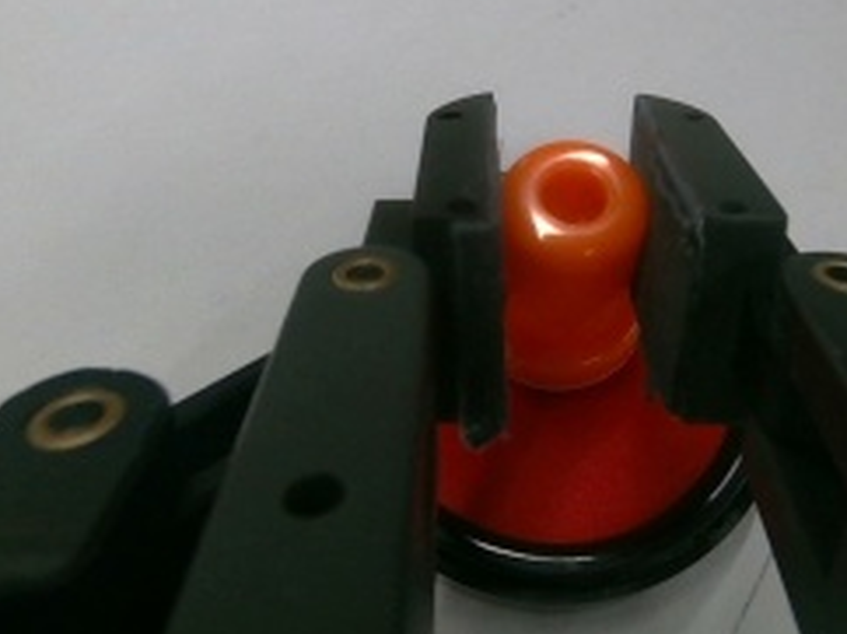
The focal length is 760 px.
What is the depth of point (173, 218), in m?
0.14
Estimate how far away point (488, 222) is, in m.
0.07
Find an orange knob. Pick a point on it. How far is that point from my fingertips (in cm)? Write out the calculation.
Where the fingertips would meet: at (544, 205), depth ≈ 10.8 cm
Orange knob: at (575, 194), depth ≈ 9.6 cm
Ahead = object depth − fingertip depth = 9.6 − 10.8 = -1.2 cm
Right of the fingertips ≈ 0.3 cm
Down from the fingertips ≈ -0.1 cm
Straight-line distance = √(ahead² + right² + down²) = √((-1.2)² + 0.3² + (-0.1)²) = 1.2 cm
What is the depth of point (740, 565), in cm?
10.7
